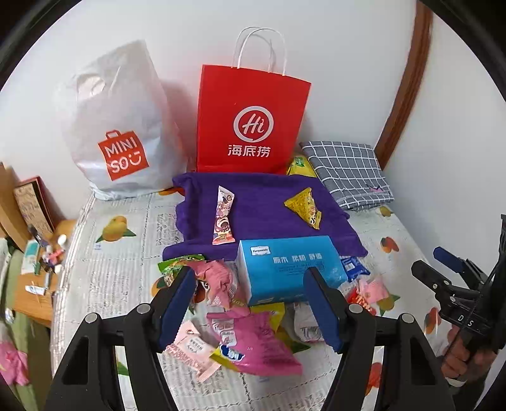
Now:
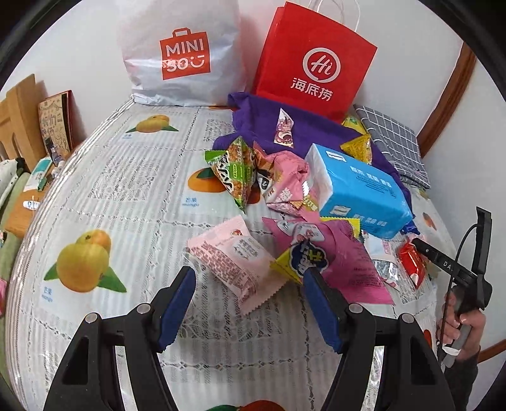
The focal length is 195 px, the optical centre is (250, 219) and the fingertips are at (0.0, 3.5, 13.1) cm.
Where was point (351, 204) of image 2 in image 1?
[273, 295]
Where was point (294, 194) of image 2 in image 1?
[222, 300]
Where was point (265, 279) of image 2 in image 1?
[209, 363]
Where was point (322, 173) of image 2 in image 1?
[245, 277]
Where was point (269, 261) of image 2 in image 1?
[210, 351]
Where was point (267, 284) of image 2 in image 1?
[210, 365]
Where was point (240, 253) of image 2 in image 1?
[191, 349]
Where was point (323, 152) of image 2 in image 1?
[248, 250]
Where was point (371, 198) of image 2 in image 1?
[293, 283]
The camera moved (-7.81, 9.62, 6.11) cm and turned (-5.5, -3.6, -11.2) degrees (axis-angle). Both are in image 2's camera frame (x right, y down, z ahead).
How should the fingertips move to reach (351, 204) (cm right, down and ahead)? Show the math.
Match in image 1: (273, 295)
Lens distortion: too large to triangulate
Estimated depth ≈ 18.4 cm
Right of the camera ≈ 10.6 cm
Down from the camera ≈ -1.6 cm
Offset = (right, down, depth) − fingertips = (10.6, -1.6, 18.4) − (0.0, 3.5, 13.1) = (10.6, -5.1, 5.3) cm
Would the fingertips close on that exact spot? no
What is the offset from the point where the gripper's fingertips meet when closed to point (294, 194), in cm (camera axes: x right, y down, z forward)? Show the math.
Match in image 1: (222, 300)
Lens distortion: too large to triangulate
Estimated depth ≈ 17.6 cm
Right of the camera = (x − centre x) × depth / focal length = (294 − 250) × 17.6 / 195 = 4.0 cm
Down from the camera = (y − centre y) × depth / focal length = (194 − 219) × 17.6 / 195 = -2.3 cm
Offset = (right, down, depth) − fingertips = (4.0, -2.3, 17.6) − (0.0, 3.5, 13.1) = (4.0, -5.8, 4.5) cm
Would the fingertips close on that exact spot? no
